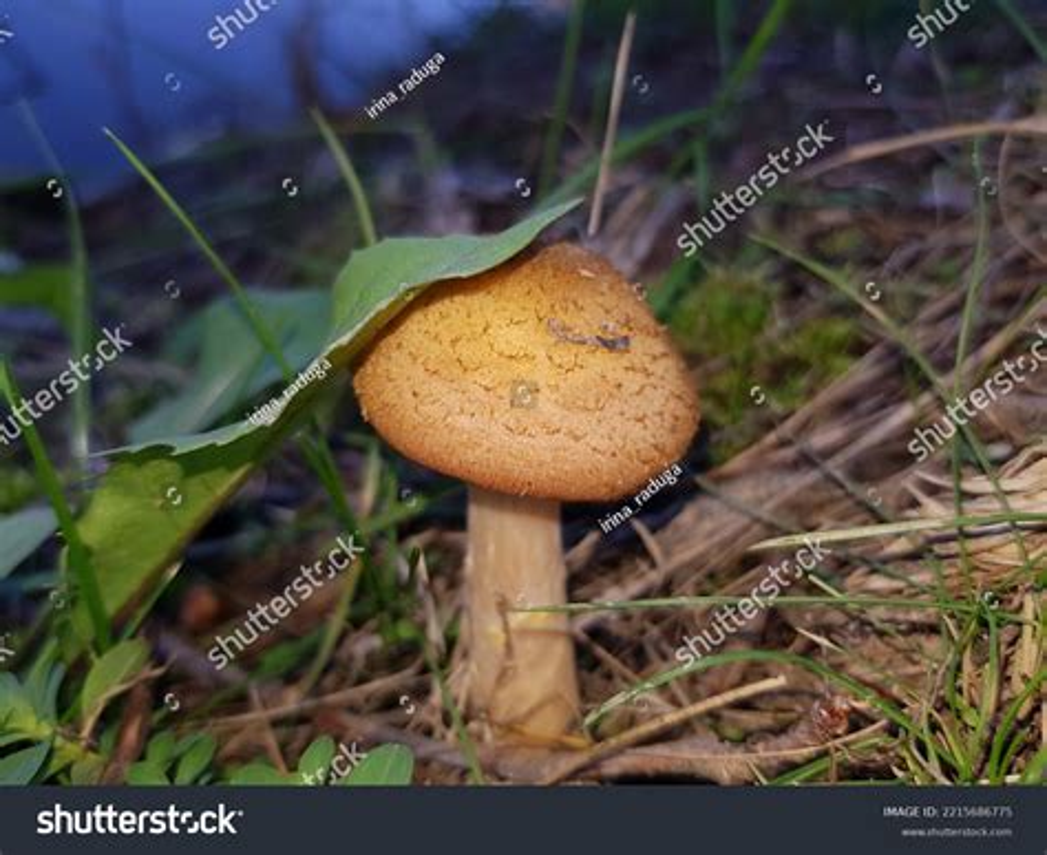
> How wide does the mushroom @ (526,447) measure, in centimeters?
Approximately 5.1 cm.
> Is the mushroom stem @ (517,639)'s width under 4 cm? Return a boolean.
True
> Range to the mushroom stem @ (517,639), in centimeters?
The camera is 32.4 cm from the mushroom stem @ (517,639).
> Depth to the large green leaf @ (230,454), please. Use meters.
Roughly 0.295 m.
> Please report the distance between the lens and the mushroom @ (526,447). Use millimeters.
The camera is 283 mm from the mushroom @ (526,447).
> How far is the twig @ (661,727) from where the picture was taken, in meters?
Its depth is about 0.306 m.
